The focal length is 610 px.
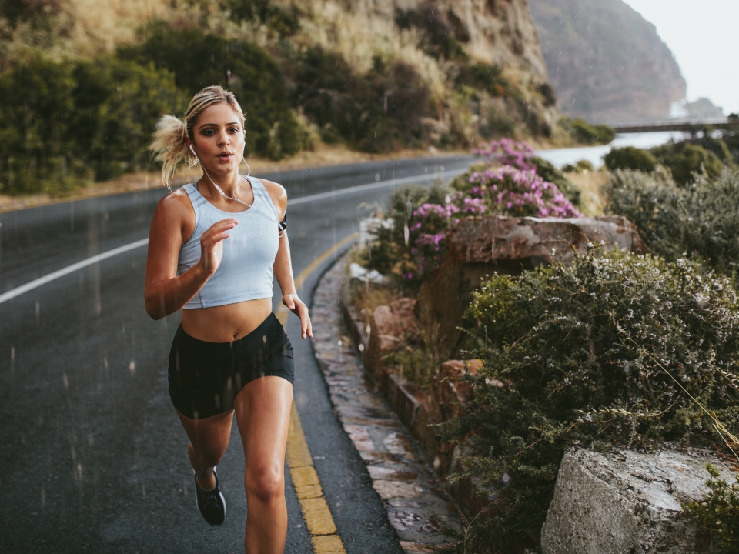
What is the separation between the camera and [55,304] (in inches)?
282

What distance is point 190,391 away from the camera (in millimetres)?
2938

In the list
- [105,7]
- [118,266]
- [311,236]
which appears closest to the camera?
[118,266]

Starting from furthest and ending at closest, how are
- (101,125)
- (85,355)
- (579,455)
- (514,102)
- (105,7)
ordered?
(514,102) > (105,7) > (101,125) > (85,355) > (579,455)

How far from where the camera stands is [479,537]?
3.04m

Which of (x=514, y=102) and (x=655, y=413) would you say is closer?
(x=655, y=413)

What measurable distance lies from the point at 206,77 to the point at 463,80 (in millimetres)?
19756

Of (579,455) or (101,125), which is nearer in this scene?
(579,455)

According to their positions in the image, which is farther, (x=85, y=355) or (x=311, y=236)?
(x=311, y=236)

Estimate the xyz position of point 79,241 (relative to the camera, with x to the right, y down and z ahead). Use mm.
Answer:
(-4816, -582, 10080)

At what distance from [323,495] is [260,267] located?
5.59 ft

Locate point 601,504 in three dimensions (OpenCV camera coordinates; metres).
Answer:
(0.88, 0.86, 2.33)

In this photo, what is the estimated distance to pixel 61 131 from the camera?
14788 mm

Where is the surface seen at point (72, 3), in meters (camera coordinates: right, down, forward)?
(-11.35, -10.47, 23.20)

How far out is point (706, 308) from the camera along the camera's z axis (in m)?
3.06

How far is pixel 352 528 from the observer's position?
346 cm

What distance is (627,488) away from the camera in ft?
7.56

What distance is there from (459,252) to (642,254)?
56.0 inches

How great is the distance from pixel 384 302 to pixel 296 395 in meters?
2.01

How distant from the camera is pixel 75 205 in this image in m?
12.8

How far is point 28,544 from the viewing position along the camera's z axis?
313 cm

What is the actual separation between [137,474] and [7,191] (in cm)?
1180

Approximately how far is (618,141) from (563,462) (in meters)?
42.4
